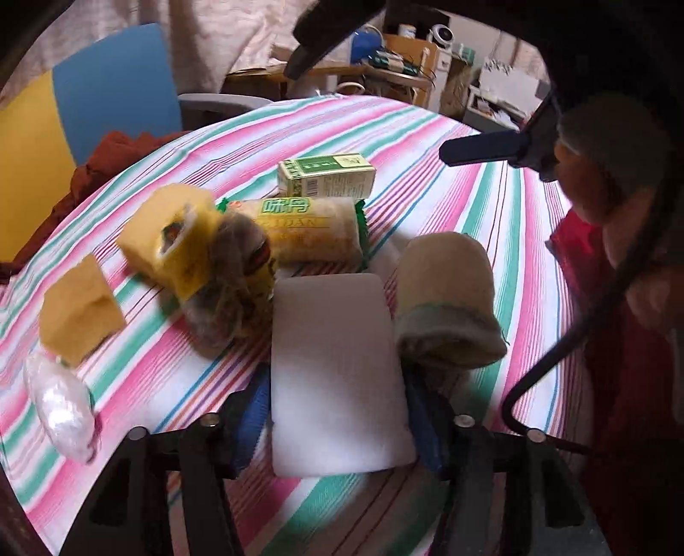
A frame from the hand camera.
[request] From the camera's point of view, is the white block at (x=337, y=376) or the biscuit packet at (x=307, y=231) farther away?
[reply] The biscuit packet
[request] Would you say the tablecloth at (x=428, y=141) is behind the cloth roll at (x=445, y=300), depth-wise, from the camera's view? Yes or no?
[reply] Yes
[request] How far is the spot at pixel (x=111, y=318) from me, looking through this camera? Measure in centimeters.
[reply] Around 12.1 cm
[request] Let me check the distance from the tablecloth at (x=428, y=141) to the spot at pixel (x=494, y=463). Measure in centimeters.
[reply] Around 39.0 cm
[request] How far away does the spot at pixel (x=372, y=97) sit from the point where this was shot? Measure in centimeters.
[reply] Around 45.1 cm
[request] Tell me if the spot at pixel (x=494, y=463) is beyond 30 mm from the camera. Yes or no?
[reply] Yes
